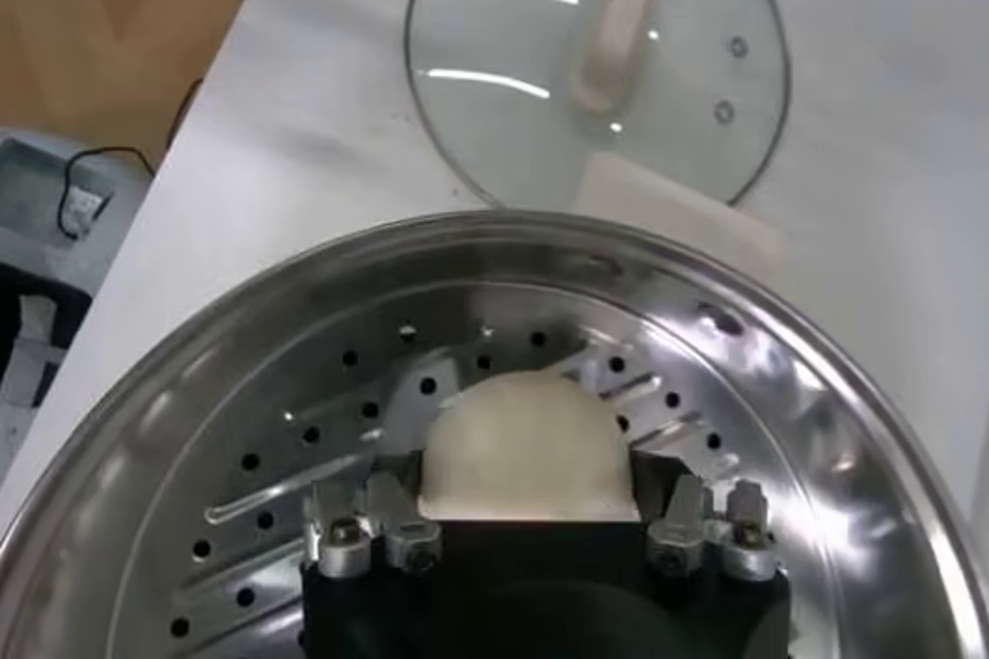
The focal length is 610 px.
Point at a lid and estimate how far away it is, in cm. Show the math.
Position in the image: (570, 66)
Edge pixels: (416, 92), (786, 92)
Size in pixels = 786 - 416 = 370 px
Real size: about 27.5 cm
Distance from the camera = focal length * real size / size in pixels = 610 * 27.5 / 370 = 45.3 cm
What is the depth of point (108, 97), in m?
1.104
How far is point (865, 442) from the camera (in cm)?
19.4
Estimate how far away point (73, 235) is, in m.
0.908
